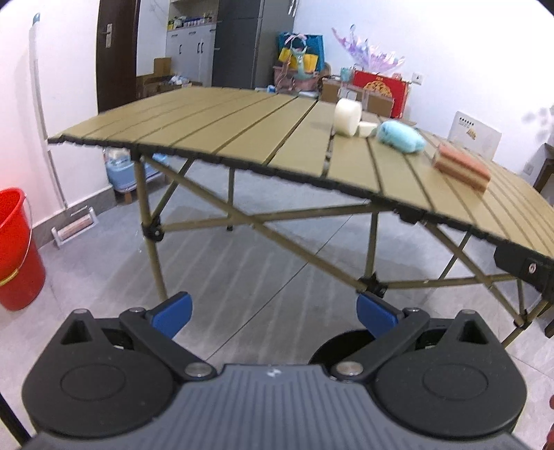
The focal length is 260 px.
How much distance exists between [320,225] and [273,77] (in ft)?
5.838

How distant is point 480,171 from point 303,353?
569 millimetres

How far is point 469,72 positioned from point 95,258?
264.8 centimetres

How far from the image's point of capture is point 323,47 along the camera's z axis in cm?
182.5

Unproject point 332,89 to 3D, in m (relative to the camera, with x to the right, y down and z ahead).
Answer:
(0.393, -0.968, 1.556)

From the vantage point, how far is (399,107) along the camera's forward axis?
150.1cm

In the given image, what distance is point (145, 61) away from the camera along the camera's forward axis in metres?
2.553

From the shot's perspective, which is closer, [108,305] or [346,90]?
[108,305]

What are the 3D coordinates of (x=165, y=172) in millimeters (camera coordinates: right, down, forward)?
(-162, -86, 351)

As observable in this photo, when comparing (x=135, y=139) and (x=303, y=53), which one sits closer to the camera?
(x=135, y=139)

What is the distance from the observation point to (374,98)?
4.695ft

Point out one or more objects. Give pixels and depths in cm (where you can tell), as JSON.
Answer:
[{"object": "grey tiled floor", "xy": [249, 263], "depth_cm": 84.5}, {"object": "red bucket", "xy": [16, 249]}, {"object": "black bin", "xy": [332, 343], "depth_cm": 35.5}]

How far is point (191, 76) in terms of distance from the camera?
2643 mm

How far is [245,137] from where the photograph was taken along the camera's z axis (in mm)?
321

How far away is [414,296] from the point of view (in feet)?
2.614

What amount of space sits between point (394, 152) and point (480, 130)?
6.502 feet

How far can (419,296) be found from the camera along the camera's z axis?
0.801 metres

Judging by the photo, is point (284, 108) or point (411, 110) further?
point (411, 110)
